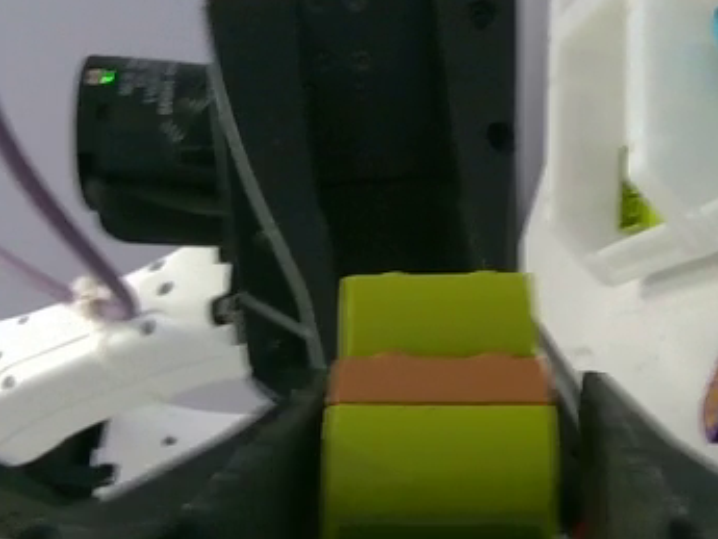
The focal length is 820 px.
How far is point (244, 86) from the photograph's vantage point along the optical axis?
0.199m

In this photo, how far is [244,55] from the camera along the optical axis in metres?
0.200

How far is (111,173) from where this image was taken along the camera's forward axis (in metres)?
0.293

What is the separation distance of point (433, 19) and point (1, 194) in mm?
643

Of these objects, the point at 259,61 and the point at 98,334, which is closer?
the point at 259,61

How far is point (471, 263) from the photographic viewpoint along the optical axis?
186 mm

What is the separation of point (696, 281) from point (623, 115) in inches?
5.57

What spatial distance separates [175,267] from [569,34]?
0.330 meters

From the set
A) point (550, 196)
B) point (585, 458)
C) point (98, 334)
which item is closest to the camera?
point (585, 458)

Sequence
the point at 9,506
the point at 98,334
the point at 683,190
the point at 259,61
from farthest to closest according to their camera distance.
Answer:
the point at 9,506 > the point at 683,190 > the point at 98,334 > the point at 259,61

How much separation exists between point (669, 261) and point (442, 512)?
16.57 inches

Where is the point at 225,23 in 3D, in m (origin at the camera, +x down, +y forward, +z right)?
(-0.058, 0.201, -0.031)

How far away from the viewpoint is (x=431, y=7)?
0.213m

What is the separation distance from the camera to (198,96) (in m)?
0.291

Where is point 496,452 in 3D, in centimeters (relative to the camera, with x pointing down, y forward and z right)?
(2.5, 10.9, 1.9)

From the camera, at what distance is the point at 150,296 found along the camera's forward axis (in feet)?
1.290

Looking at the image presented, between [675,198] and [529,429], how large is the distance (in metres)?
0.365

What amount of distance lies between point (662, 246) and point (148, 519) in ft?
1.466

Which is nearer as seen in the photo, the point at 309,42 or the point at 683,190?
the point at 309,42

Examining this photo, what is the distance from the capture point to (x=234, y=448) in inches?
4.18

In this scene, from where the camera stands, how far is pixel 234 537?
3.31 inches

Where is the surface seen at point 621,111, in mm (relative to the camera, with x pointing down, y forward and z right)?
(-115, 572, 189)

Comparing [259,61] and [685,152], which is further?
[685,152]
